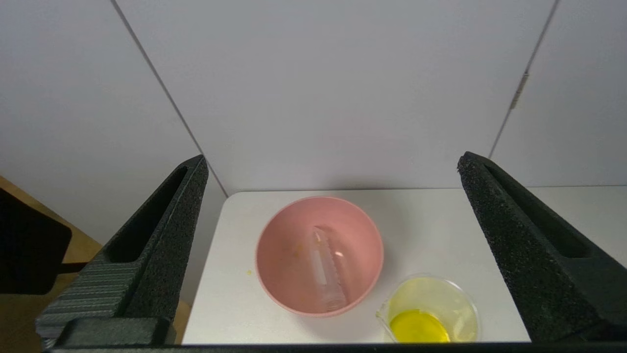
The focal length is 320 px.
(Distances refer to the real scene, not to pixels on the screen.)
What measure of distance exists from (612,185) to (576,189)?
0.153ft

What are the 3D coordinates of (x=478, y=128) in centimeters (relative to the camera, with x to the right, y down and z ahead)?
(20.4, -5.6, 38.1)

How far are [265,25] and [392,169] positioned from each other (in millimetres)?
264

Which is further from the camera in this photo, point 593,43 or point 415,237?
point 415,237

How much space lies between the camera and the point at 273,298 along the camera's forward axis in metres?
0.337

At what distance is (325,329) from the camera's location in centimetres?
39.0

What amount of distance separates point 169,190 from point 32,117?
481 millimetres

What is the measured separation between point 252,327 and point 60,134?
0.388 meters

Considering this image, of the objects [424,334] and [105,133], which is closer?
[424,334]

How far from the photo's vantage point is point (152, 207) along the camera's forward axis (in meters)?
0.088

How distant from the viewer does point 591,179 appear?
17.18 inches

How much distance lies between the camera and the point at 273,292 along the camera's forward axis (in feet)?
1.186

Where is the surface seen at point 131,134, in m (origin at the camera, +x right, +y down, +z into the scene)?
(-0.252, -0.056, 0.441)

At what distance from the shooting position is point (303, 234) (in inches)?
17.21

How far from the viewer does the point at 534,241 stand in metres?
0.077

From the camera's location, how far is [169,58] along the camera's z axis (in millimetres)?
339

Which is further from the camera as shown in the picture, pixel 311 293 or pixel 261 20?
pixel 311 293
